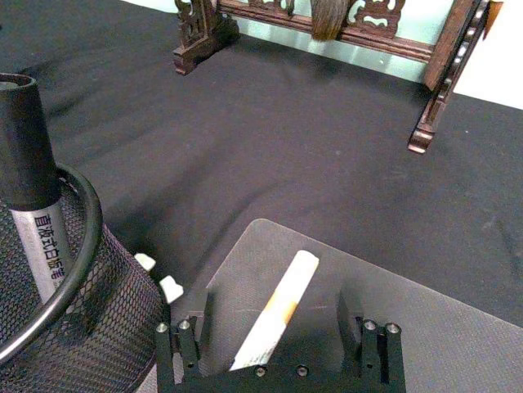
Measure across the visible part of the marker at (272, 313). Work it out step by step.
Actual size ≈ 1.6 cm
Opposite edges: (263, 308), (288, 322)
Size in the image = √((288 - 263)² + (322 - 308)²) = 29 px
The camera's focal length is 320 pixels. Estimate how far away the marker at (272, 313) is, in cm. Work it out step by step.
Distance from the camera = focal length · actual size / size in the image = 320 · 1.6 / 29 = 17.7 cm
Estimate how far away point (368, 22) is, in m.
0.258
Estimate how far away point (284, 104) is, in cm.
30.7
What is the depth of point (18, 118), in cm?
10.1
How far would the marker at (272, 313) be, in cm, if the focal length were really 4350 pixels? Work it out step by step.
Distance from the camera = focal length · actual size / size in the image = 4350 · 1.6 / 29 = 240.0 cm
